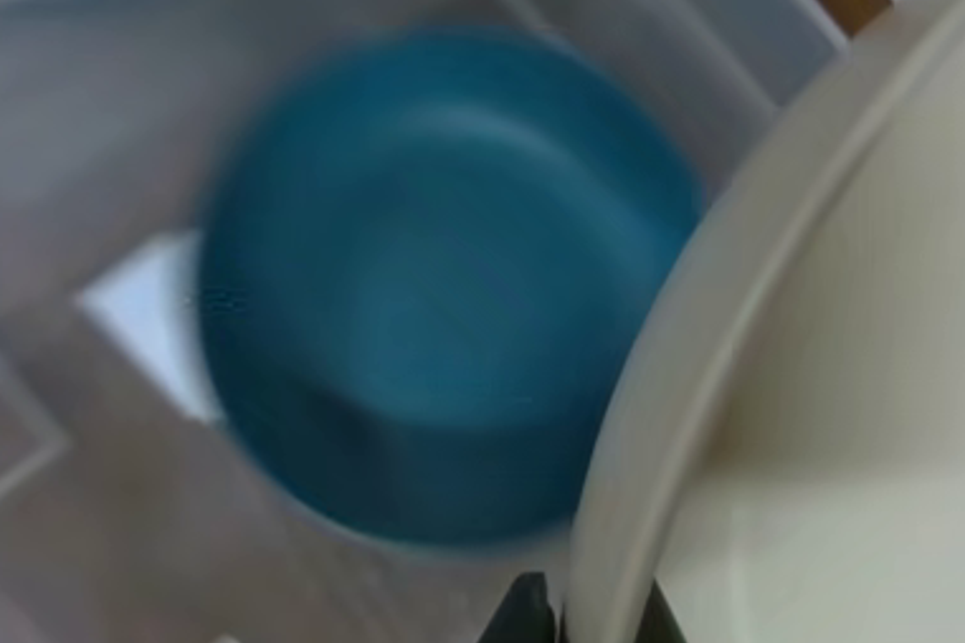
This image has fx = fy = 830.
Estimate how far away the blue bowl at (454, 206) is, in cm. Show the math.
Real size ≈ 20.1 cm
Opposite edges: (324, 515), (526, 40)
Apparent size = √((526 − 324)² + (515 − 40)²) = 516 px
Depth = focal length × real size / apparent size = 830 × 20.1 / 516 = 32.3 cm
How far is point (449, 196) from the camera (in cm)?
35.6
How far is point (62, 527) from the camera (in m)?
0.32
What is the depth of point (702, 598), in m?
0.10
